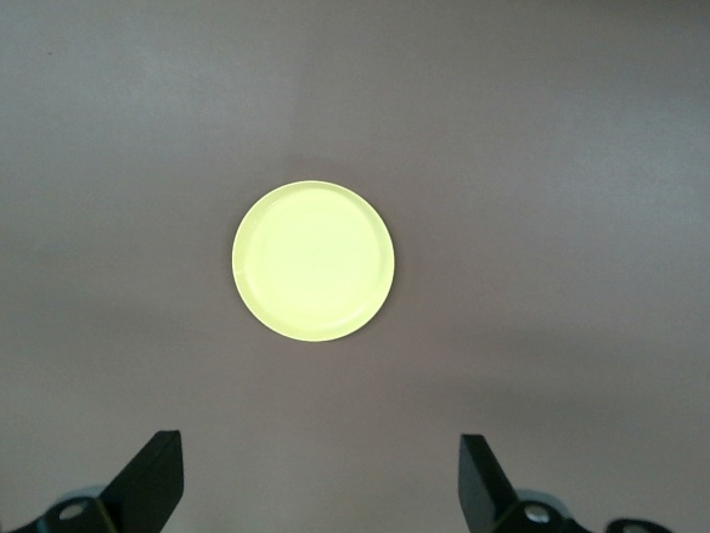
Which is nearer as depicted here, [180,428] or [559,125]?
[559,125]

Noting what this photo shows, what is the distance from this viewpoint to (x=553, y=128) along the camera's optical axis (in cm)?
52.4

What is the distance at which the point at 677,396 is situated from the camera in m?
0.567

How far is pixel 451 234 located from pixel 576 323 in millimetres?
186

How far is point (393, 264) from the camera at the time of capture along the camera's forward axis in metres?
0.542

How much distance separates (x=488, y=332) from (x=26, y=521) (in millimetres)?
661

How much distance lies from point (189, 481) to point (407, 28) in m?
0.613

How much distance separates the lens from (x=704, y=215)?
53.4 centimetres

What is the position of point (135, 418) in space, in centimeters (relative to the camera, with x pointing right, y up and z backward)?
(-28.1, -19.4, -59.6)

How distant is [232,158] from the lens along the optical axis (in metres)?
0.541

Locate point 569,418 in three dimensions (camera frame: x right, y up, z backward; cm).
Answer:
(26.6, -18.8, -57.6)

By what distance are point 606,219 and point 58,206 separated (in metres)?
0.640

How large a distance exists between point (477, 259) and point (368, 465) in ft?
0.964

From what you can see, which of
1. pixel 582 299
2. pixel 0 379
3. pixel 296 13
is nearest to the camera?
pixel 296 13

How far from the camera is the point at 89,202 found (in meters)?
0.554

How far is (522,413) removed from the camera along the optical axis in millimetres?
577

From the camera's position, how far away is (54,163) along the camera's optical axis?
1.798ft

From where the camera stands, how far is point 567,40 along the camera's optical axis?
0.510m

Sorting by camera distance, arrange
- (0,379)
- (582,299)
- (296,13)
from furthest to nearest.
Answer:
(0,379)
(582,299)
(296,13)

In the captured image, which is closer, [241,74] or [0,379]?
[241,74]

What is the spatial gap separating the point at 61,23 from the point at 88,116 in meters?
0.101

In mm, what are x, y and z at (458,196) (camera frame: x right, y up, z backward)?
(119, 80, -540)

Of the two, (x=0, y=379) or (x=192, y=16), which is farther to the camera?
(x=0, y=379)
